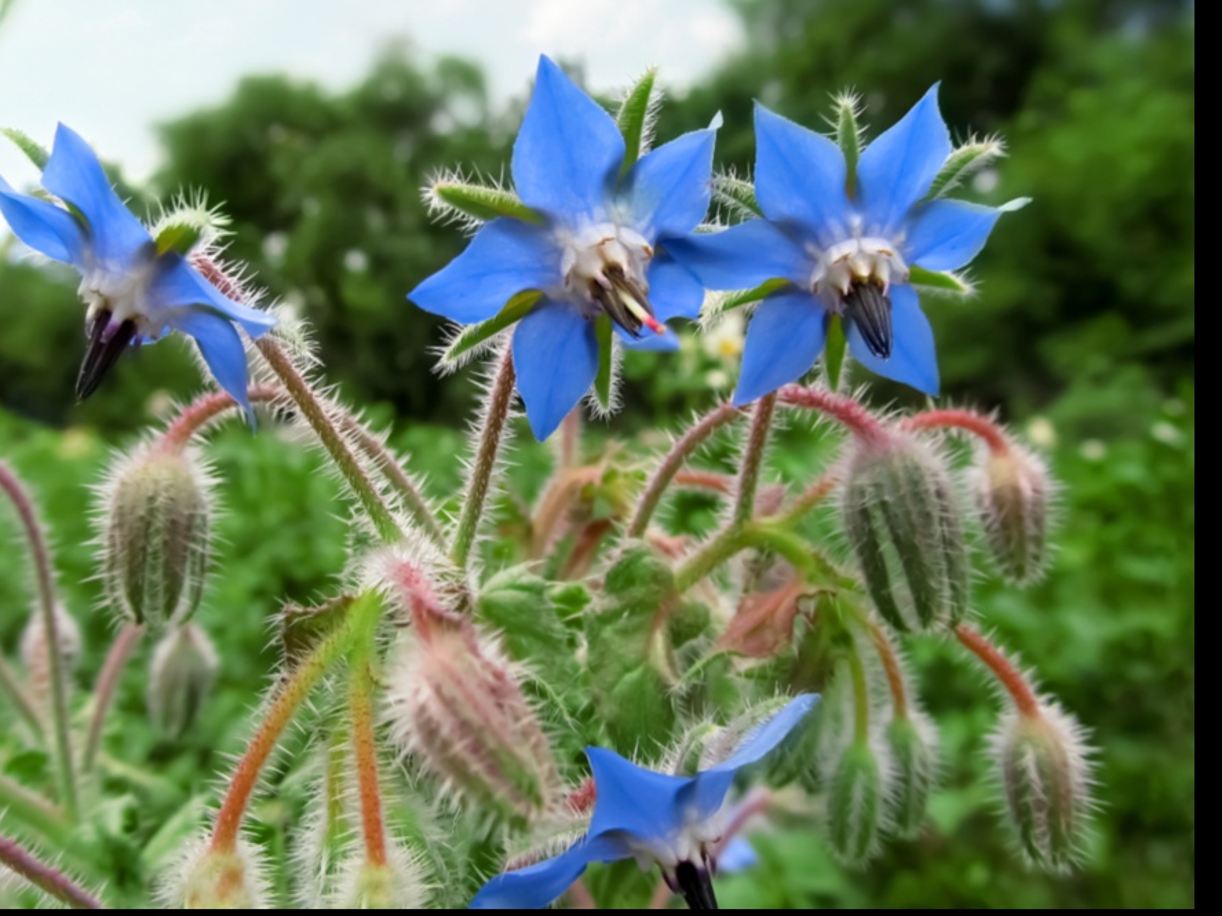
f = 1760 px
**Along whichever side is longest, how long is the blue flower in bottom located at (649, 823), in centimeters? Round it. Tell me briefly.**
Somewhere around 2 centimeters.

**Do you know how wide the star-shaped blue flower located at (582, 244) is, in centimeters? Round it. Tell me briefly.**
About 2 centimeters across.

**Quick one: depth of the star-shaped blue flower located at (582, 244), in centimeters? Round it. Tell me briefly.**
Looks like 11 centimeters.

